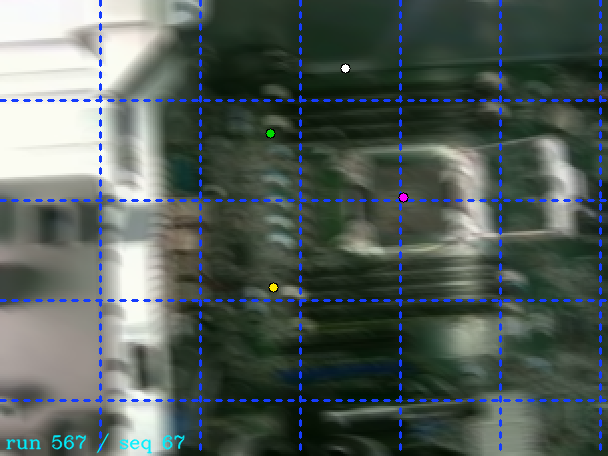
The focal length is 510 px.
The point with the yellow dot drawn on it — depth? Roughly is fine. 14 inches.
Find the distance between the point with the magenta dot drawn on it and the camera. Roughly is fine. 14 inches.
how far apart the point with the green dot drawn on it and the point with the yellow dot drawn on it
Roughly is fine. 4 inches.
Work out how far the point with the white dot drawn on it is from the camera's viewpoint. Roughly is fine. 14 inches.
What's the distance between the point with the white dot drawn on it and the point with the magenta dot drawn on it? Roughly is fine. 4 inches.
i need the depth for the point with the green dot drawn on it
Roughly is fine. 14 inches.
